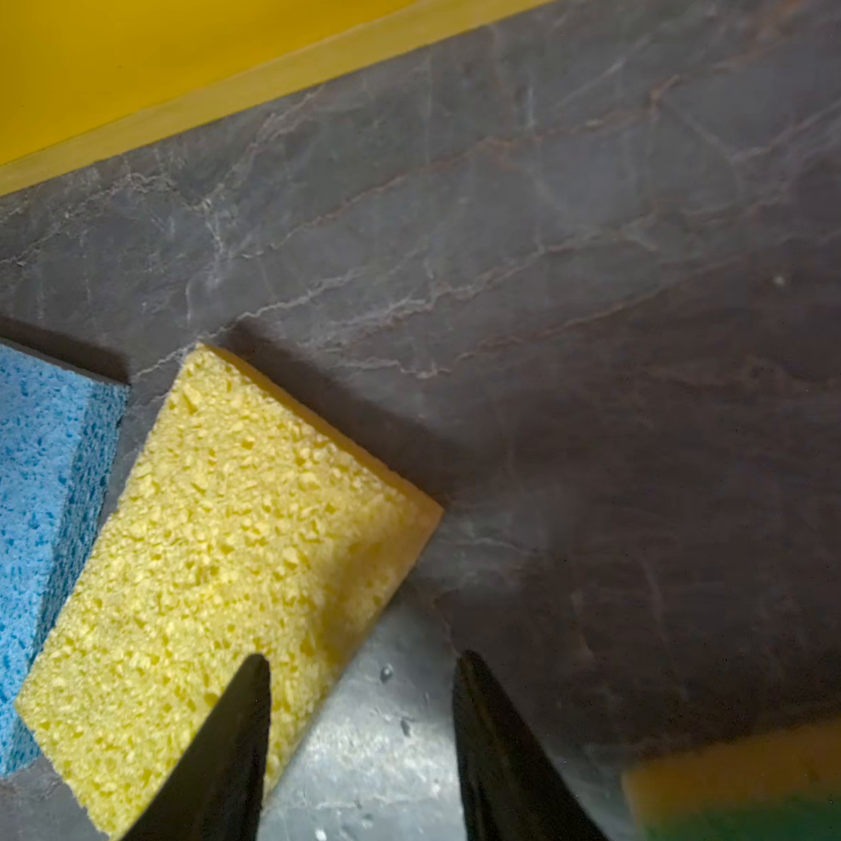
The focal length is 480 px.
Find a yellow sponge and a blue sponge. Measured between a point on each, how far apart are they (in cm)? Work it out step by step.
Yellow sponge: pixel (262, 542), depth ~ 11.4 cm
Blue sponge: pixel (22, 439), depth ~ 15.4 cm
Gap across the image ~ 8.8 cm
Depth gap = 15.4 - 11.4 = 4.0 cm
Distance = sqrt(gap across the image**2 + depth gap**2) = sqrt(8.8**2 + 4.0**2) = 9.7 cm
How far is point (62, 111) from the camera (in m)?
0.158
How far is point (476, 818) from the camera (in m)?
0.081
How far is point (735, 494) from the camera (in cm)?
9.4
